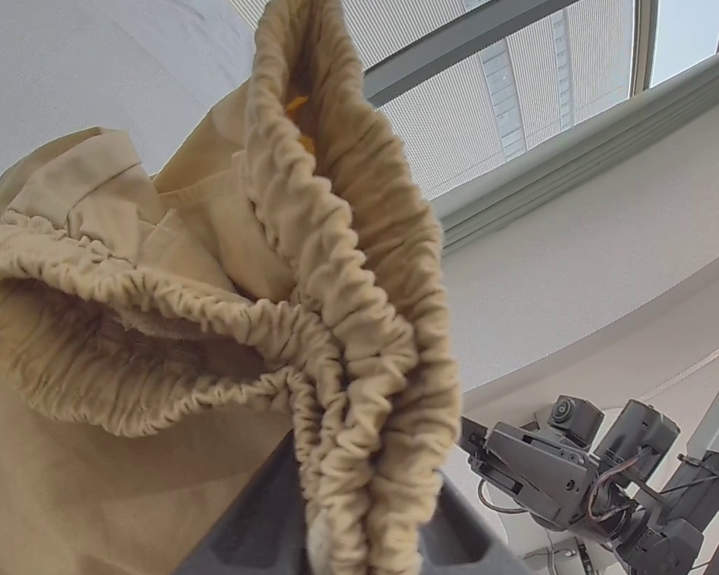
Give the 3D distance separating the spot at x=416, y=103 and the spot at x=91, y=89. [meters] A rough figure will do.
1.3 m
The spot at x=416, y=103 vs the spot at x=429, y=188: is the first one farther from the camera?
No
Work out how much farther the spot at x=396, y=34 lies from the camera than the spot at x=20, y=98 does. [meters] A rough figure will do.
1.0 m
How far is the spot at x=20, y=98 away from the spot at x=429, y=188? [meters] A rough figure will do.
1.7 m
Calculate the distance from the spot at x=636, y=144 to the spot at x=586, y=168. [meters] A rough figure will do.
0.4 m
